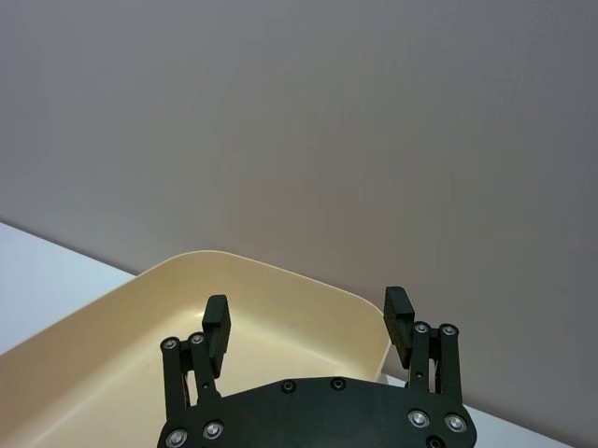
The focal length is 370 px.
- How far into the scene is the point at (15, 432), counting from the camera (m)?
- Looking through the camera, the point at (15, 432) is about 0.28m away.
- How far into the scene is the point at (565, 212), counting from the camera (m)?
- Looking through the camera, the point at (565, 212) is about 0.25m away.
- How far into the scene is the point at (379, 289), counting from the camera (m)?
- Looking through the camera, the point at (379, 289) is about 0.34m away.
- How far into the scene is the point at (412, 129), counting from the camera (m)?
- Looking through the camera, the point at (412, 129) is about 0.27m away.
